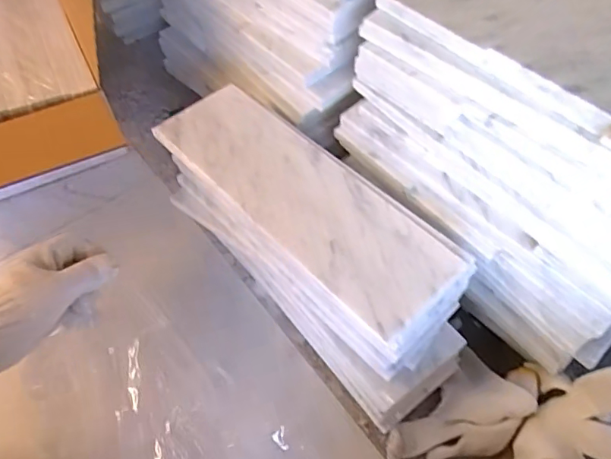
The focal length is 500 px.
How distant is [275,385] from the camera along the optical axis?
0.495m

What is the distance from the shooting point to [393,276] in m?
0.395

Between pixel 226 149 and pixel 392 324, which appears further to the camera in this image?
pixel 226 149

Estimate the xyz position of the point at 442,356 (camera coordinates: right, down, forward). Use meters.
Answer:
(0.127, 0.118, 0.462)

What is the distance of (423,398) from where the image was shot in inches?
19.22

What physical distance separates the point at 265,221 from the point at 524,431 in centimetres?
29.9

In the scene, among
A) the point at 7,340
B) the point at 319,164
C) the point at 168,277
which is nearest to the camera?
the point at 7,340

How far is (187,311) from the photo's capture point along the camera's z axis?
520mm

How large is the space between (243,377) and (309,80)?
312 mm

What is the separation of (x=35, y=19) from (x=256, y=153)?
0.426 m

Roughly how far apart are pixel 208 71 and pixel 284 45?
6.40 inches

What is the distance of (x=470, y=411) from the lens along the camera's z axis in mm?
467

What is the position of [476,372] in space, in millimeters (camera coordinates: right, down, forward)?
(174, 146, 509)

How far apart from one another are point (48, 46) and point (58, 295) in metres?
0.388

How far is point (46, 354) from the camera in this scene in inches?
16.71

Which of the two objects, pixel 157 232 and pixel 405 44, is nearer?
pixel 405 44

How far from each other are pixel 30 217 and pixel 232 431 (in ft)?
1.193

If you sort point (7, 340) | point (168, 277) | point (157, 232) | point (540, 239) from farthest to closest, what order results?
point (157, 232)
point (168, 277)
point (540, 239)
point (7, 340)

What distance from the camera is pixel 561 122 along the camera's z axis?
13.74 inches

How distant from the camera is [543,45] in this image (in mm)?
358

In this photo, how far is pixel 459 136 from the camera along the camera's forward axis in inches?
16.38

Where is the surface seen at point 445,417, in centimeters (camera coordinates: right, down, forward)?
(13.4, 17.9, 47.6)
